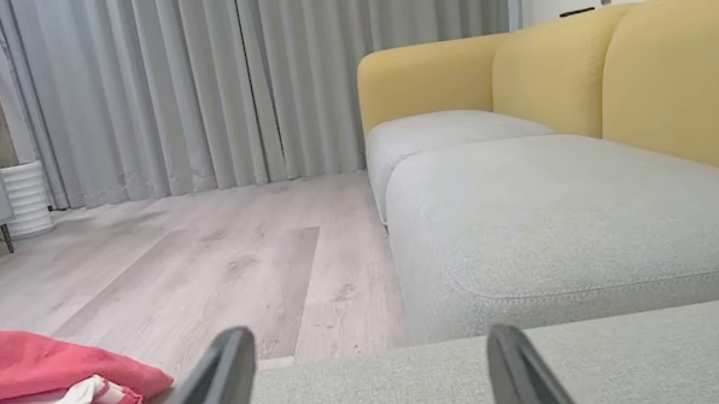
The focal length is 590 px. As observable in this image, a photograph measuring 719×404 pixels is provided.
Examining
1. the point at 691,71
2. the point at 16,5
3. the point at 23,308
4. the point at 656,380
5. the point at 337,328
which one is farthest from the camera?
the point at 16,5

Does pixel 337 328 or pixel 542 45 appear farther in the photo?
pixel 542 45

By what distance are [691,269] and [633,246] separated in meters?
0.07

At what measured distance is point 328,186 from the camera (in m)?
3.36

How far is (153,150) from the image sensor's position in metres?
3.75

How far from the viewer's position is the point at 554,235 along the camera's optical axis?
2.397ft

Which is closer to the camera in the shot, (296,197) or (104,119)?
(296,197)

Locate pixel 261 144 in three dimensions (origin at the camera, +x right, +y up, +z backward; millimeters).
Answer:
(-604, 347, -3767)

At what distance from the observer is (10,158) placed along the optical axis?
10.153ft

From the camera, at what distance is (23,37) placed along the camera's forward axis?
11.908 feet

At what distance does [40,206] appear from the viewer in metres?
3.09

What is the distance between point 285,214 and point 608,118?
1.57 metres

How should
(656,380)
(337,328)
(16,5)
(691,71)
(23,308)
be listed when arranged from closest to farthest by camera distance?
(656,380)
(691,71)
(337,328)
(23,308)
(16,5)

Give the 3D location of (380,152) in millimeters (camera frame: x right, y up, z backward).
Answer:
(76, 167, -2118)

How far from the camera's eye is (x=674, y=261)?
25.32 inches

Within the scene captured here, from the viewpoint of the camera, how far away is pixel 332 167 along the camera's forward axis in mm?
3802

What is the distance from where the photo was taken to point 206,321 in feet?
5.19

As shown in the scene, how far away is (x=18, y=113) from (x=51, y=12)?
62.6 cm

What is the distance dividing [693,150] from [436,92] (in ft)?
5.79

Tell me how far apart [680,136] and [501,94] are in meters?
1.48

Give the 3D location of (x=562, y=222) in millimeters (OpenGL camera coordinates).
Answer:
(263, -27, -763)

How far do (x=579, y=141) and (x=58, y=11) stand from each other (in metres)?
3.26

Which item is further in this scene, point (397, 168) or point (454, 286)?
point (397, 168)
